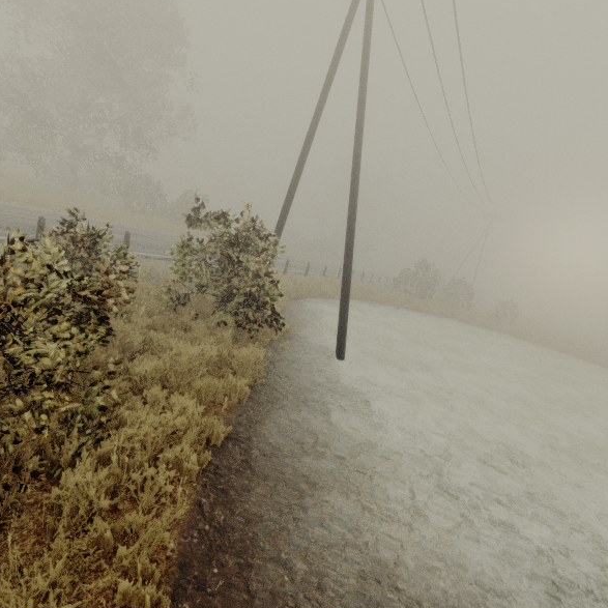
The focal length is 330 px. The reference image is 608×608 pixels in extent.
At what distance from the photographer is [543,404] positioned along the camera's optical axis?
40.7ft

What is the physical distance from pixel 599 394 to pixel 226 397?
20.4 meters

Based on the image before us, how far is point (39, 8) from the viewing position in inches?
857

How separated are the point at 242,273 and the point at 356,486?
17.9 feet

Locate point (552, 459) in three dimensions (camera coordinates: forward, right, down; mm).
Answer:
(8065, 5870, 3675)

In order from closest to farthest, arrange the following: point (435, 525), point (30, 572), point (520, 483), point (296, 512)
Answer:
point (30, 572) → point (296, 512) → point (435, 525) → point (520, 483)

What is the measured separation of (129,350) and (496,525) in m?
6.48

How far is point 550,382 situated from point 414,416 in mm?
12860

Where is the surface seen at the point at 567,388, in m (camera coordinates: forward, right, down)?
(16.26, 12.53, 4.05)

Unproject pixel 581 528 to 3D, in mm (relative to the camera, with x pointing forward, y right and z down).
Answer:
(5721, 4631, 3756)

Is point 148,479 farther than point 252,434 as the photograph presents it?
No

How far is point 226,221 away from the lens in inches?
293

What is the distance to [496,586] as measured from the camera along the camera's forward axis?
3.96m

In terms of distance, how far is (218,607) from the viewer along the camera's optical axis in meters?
2.73

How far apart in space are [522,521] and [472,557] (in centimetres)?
173

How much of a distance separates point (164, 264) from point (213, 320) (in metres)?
7.03

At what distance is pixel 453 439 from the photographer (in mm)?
7268

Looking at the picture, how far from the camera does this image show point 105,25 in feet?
63.2

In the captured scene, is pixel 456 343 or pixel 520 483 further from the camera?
pixel 456 343

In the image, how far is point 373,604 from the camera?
3.24 meters

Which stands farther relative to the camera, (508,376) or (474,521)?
(508,376)

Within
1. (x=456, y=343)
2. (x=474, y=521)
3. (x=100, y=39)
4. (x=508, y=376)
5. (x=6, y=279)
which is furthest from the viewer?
(x=100, y=39)

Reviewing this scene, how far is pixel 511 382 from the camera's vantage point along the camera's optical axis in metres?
14.0
